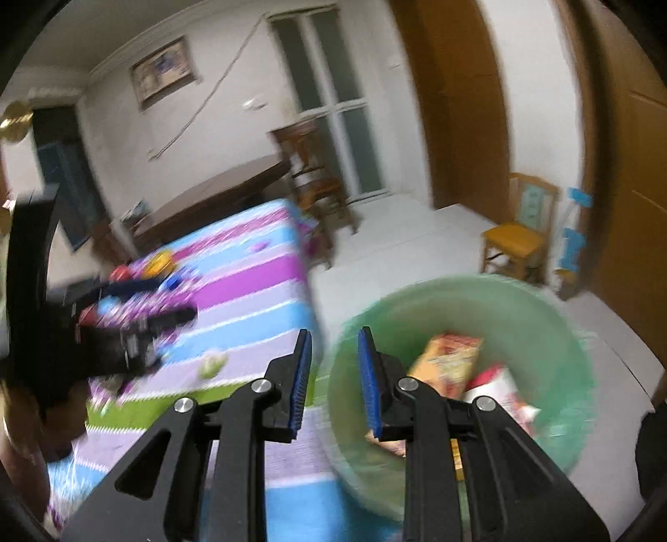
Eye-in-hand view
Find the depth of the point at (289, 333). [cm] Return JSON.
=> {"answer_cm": 24.8}
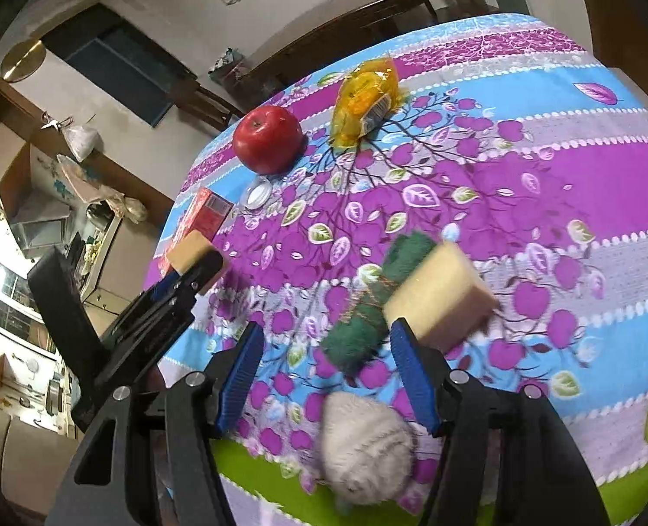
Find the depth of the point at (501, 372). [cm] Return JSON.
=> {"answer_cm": 10.5}
